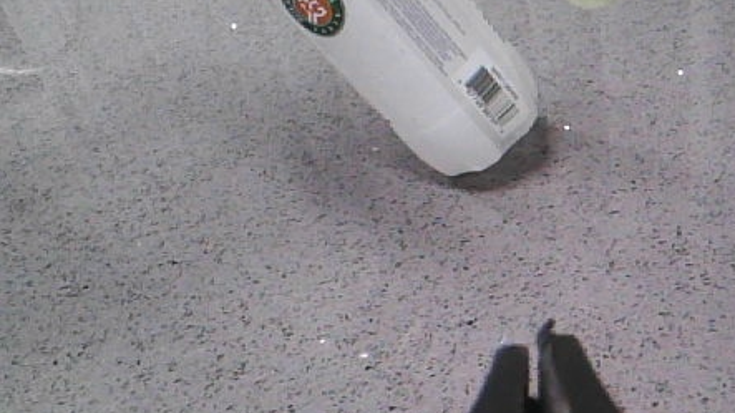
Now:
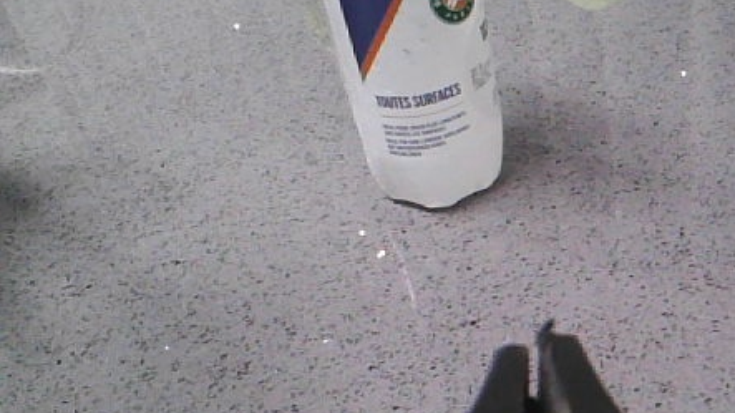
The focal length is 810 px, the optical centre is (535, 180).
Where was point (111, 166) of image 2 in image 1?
[108, 166]
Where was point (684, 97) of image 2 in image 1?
[681, 96]
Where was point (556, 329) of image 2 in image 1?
[555, 329]
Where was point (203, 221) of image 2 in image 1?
[199, 221]
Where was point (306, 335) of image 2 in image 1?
[302, 335]
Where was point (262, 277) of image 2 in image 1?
[259, 277]
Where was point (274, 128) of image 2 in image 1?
[271, 128]
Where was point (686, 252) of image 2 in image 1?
[683, 252]
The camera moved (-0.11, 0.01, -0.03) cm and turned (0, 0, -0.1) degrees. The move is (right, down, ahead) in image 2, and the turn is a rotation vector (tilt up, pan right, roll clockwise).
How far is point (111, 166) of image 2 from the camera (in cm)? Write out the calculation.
In image 1: (108, 166)
Lens distortion: small
With the camera's turn undone = (108, 166) rotated by (0, 0, 0.1) degrees = (108, 165)
Disparity in x = 108 - 111 = -3 px, too small to triangulate
Depth by eye ≈ 46.3 cm
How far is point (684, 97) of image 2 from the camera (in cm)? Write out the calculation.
In image 1: (681, 96)
Lens distortion: small
With the camera's turn undone = (681, 96) rotated by (0, 0, 0.1) degrees = (681, 96)
Disparity in x = 681 - 684 = -3 px, too small to triangulate
Depth by eye ≈ 44.4 cm
